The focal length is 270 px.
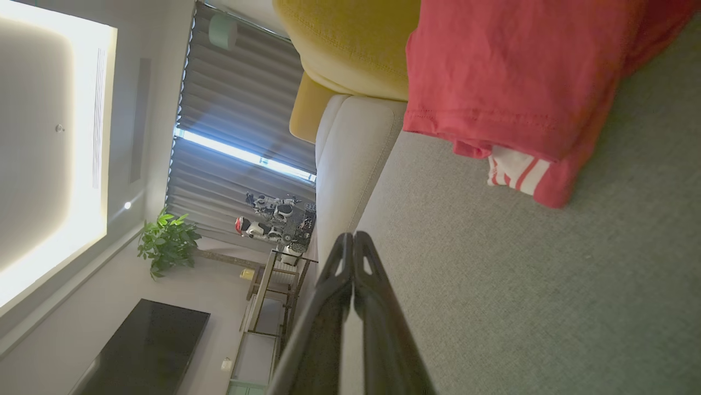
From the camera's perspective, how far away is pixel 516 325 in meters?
0.157

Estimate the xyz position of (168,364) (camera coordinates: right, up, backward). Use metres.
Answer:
(-1.616, -1.287, -2.339)

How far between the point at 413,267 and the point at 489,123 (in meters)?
0.154

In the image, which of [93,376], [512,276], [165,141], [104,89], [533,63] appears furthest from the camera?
[165,141]

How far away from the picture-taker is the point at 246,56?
10.874 ft

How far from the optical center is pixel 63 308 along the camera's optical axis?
2.366 meters

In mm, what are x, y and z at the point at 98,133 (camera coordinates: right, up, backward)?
(-2310, 787, -2385)

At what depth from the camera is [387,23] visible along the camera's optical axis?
48.8 centimetres

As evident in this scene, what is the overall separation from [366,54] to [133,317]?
3223 mm

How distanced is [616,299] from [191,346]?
3.151 m

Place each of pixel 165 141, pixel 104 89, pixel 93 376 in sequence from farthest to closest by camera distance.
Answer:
pixel 165 141, pixel 104 89, pixel 93 376

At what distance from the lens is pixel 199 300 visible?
3023 mm

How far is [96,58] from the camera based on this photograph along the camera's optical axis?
215.9 cm

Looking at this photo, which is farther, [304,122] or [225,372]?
[304,122]

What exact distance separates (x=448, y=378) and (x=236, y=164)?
4.103 m

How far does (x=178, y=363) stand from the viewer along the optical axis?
2374 millimetres

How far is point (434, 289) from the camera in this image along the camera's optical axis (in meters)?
0.227

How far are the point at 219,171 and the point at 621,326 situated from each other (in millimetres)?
4264

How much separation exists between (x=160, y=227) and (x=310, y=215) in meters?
1.815

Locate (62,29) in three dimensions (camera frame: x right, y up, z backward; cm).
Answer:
(-210.5, 137.7, -180.8)

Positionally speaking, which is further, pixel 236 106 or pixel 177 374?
pixel 236 106

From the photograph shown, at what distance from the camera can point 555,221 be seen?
0.495 ft

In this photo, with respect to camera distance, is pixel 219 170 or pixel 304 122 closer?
pixel 304 122
